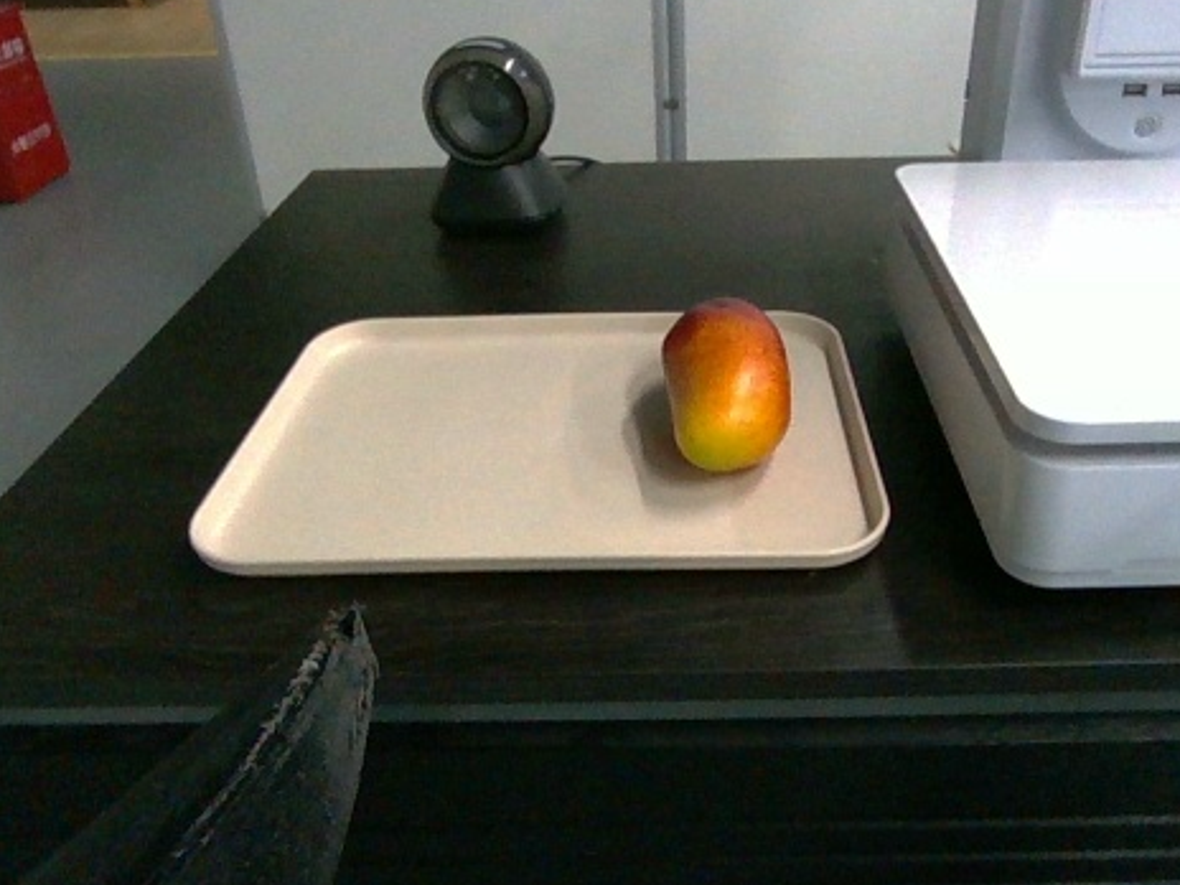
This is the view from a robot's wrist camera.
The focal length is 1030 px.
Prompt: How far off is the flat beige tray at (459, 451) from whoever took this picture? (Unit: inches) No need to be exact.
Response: 20 in.

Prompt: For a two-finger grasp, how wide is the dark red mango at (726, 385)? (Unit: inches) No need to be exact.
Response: 2 in.

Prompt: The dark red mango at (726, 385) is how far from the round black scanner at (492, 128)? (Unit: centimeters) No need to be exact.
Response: 36 cm.

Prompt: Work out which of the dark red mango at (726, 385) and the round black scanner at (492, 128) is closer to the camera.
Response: The dark red mango.

